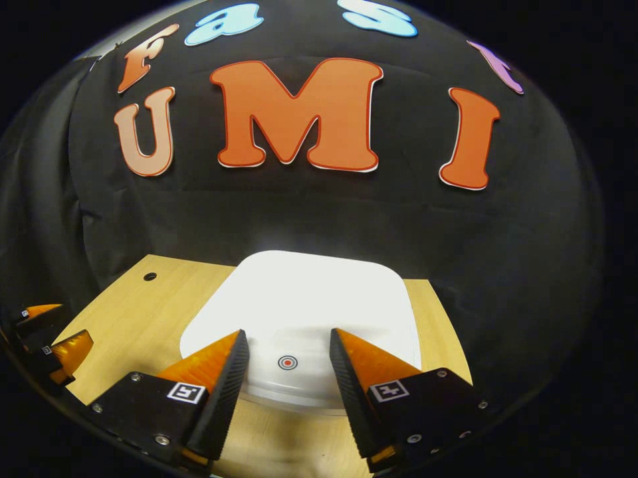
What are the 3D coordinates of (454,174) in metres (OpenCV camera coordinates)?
(0.327, -0.172, 0.408)

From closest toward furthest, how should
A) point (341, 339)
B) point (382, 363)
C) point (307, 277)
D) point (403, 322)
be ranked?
point (382, 363) → point (341, 339) → point (403, 322) → point (307, 277)

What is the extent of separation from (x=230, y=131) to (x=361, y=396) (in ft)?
1.604

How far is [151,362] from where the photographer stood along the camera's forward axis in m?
0.264

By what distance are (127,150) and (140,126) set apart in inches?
4.13

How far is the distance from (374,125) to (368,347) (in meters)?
0.420

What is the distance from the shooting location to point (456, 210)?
46.7 cm

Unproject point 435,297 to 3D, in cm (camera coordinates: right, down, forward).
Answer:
(37.4, 20.0, 57.3)

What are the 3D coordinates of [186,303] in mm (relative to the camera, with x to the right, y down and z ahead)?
(-344, 196, 458)

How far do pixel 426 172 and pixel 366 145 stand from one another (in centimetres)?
15.7

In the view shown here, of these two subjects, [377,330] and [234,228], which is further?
[234,228]

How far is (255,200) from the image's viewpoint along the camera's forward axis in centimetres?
47.7

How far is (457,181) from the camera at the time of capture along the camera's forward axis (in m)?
0.418

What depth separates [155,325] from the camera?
14.23 inches

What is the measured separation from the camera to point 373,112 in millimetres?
340

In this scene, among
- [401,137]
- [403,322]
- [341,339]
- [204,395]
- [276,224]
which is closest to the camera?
[204,395]

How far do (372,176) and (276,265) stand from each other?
0.313 metres

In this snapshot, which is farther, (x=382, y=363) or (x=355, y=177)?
(x=355, y=177)

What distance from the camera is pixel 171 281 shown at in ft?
1.727

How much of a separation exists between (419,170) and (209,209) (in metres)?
0.525

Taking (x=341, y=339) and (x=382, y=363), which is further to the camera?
(x=341, y=339)

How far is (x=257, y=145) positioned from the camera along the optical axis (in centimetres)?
38.7

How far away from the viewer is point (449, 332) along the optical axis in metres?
0.435
